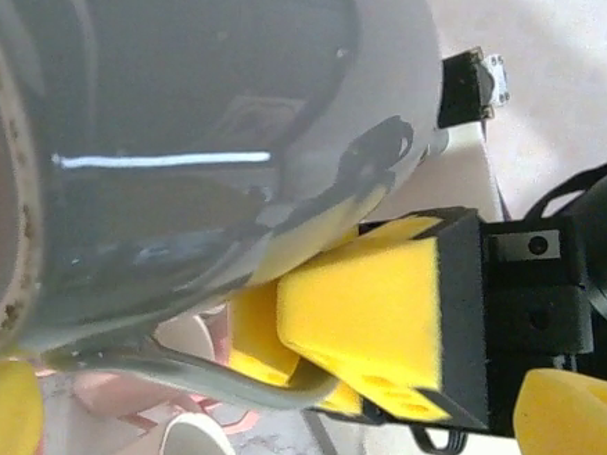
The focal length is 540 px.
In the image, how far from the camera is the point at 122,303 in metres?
0.060

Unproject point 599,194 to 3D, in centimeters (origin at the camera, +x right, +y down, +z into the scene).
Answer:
(12.1, -1.3, 22.7)

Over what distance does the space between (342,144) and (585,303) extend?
11.6cm

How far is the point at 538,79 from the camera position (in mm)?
672

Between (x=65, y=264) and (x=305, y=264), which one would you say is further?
(x=305, y=264)

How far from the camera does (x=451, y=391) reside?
0.407 ft

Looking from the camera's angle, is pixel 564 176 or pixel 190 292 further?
pixel 564 176

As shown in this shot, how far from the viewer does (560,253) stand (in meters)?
0.171

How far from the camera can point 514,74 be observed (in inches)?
26.89

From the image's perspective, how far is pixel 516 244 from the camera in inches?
6.94

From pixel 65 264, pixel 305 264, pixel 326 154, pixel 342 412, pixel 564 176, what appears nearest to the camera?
pixel 65 264

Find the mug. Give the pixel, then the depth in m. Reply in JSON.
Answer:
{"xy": [222, 76], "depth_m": 0.060}

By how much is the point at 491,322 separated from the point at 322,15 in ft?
0.410

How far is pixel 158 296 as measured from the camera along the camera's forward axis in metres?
0.064

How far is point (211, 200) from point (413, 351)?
2.88 inches

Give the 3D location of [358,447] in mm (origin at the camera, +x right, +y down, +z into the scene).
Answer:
(79, 318, 790)

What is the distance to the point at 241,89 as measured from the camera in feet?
0.204
